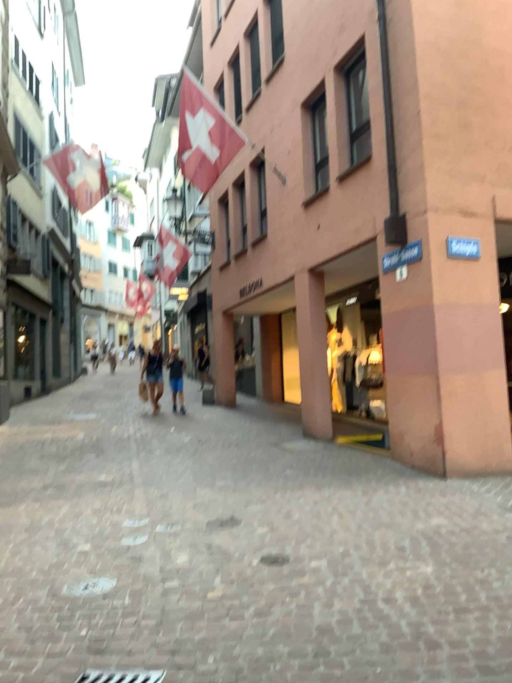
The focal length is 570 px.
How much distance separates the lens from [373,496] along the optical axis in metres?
4.61

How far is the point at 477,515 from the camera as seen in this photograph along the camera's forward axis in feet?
13.3

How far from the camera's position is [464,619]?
111 inches

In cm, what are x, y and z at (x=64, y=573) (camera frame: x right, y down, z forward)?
(-121, 152, 363)

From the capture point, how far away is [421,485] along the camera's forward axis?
4758 mm

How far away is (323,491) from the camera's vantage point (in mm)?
4836

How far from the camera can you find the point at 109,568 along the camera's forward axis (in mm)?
3758

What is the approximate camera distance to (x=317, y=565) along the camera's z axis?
361cm

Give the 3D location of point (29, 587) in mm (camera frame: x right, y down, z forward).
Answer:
(-1333, 1494, 3377)

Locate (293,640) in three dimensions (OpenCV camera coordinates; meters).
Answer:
(0.18, 1.42, 2.65)

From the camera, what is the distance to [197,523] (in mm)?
4410

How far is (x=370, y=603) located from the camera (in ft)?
9.90

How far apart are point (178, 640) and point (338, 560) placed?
1326 mm

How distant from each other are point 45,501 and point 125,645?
99.8 inches
